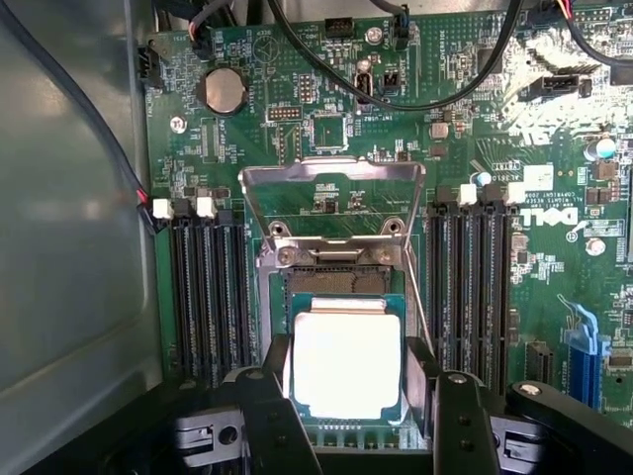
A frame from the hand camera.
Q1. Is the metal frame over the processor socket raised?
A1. Yes, it is raised.

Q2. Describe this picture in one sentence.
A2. A black gripper holds a processor over the open socket of a green Dell motherboard inside a metal case, with memory slots on both sides.

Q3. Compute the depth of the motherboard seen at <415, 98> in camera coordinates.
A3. 18.0 cm.

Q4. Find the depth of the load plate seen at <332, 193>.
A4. 18.8 cm.

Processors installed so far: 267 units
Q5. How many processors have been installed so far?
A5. So far, 267 processors have been installed.

